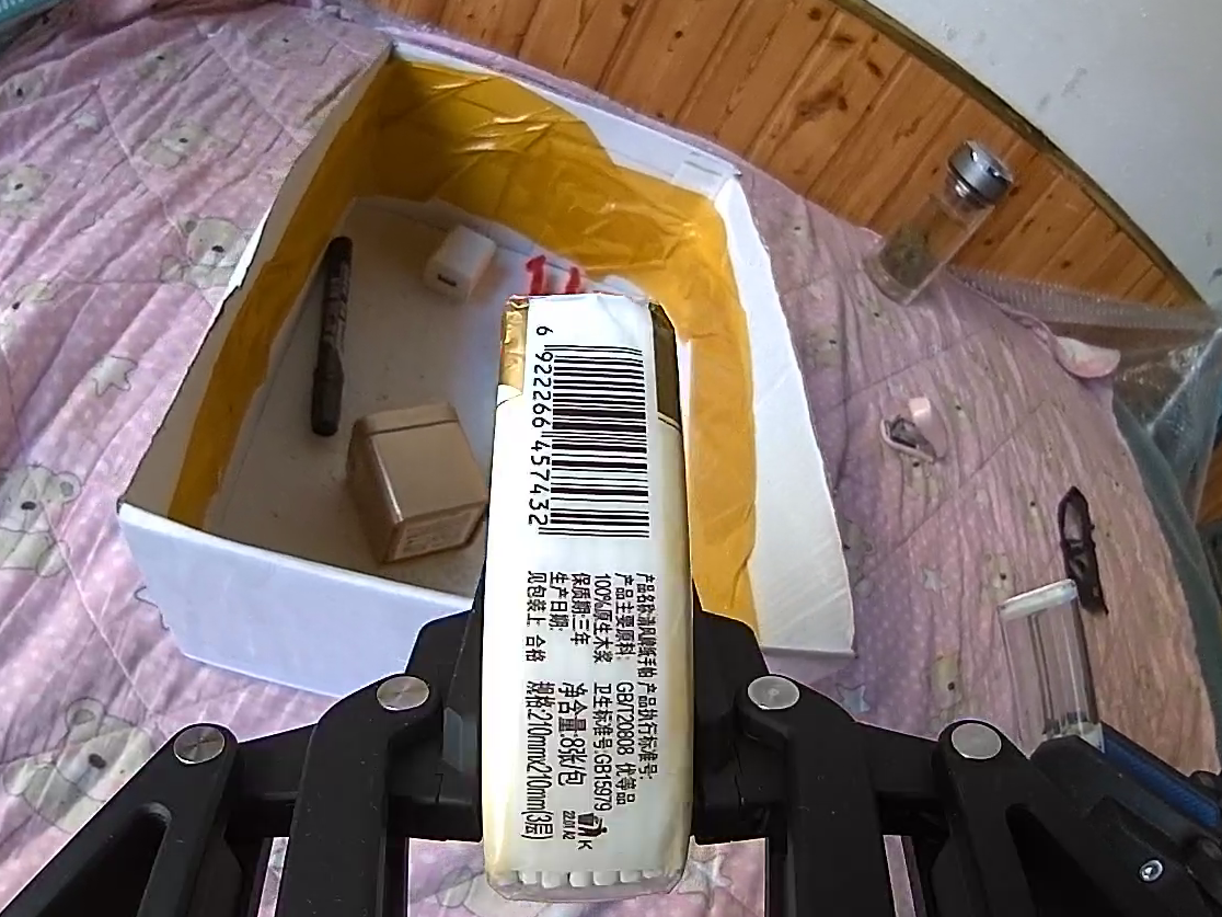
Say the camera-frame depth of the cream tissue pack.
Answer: ~7.6cm
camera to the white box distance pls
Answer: ~14.9cm
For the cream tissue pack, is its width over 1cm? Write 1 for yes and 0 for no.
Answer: 1
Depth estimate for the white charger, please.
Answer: ~39.0cm
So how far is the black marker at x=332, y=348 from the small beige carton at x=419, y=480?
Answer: ~10.3cm
